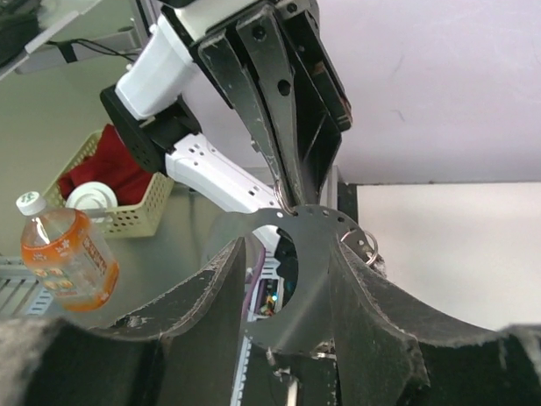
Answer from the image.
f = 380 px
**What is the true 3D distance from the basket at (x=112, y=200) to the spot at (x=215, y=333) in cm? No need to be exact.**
70 cm

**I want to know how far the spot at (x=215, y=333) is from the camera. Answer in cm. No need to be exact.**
8 cm

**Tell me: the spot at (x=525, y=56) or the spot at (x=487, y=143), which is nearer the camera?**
The spot at (x=525, y=56)

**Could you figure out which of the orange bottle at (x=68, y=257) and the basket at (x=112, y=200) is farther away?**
The basket

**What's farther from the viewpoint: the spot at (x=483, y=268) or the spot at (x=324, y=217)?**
The spot at (x=483, y=268)

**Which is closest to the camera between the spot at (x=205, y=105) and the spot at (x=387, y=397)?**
The spot at (x=387, y=397)

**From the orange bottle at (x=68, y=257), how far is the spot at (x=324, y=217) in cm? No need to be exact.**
44 cm

